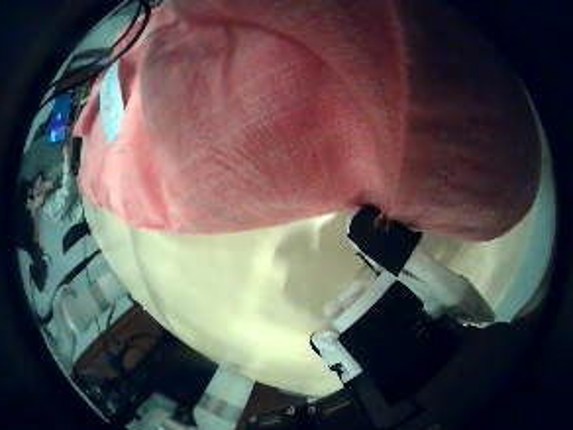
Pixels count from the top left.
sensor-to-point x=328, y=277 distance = 8.6 centimeters
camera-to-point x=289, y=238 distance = 8.4 centimeters
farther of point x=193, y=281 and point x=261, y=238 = point x=193, y=281
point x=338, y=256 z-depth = 8.1 centimeters
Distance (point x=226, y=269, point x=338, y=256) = 8.0 centimeters
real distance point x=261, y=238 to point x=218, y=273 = 5.4 centimeters
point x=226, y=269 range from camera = 10.3 centimeters
